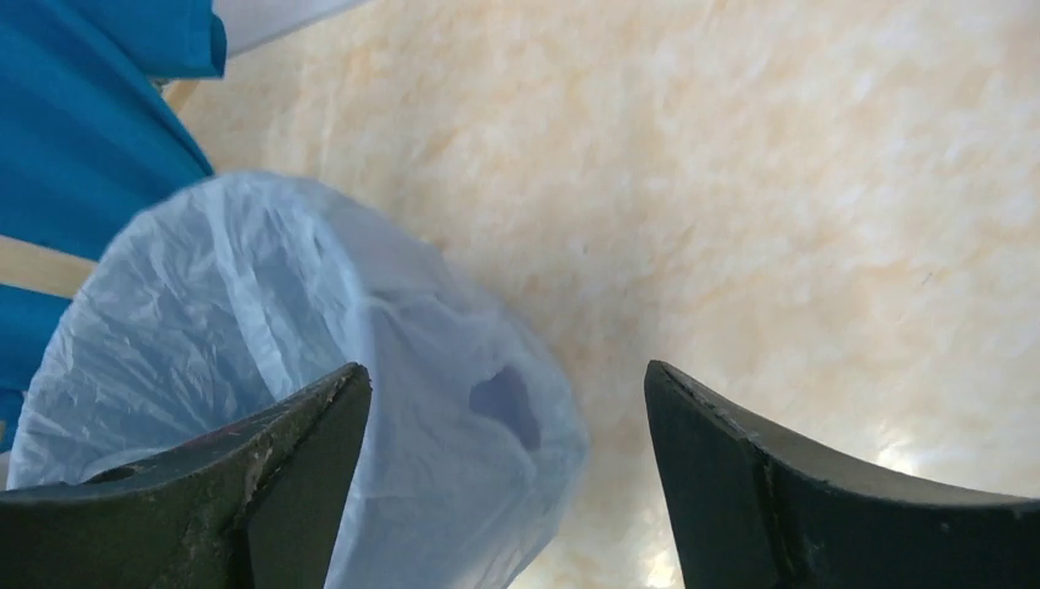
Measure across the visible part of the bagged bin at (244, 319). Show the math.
Real size ≈ 30.8 cm
Opposite edges: (70, 305), (580, 467)
Apparent size = √((580 - 70)² + (467 - 305)²) = 535 px
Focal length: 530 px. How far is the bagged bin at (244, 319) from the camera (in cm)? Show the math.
Depth = focal length · real size / apparent size = 530 · 30.8 / 535 = 30.5 cm
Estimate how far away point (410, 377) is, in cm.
21.7
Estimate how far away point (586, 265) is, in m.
0.474
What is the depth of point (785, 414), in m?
0.380
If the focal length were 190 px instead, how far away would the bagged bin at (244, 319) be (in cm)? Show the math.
Depth = focal length · real size / apparent size = 190 · 30.8 / 535 = 10.9 cm
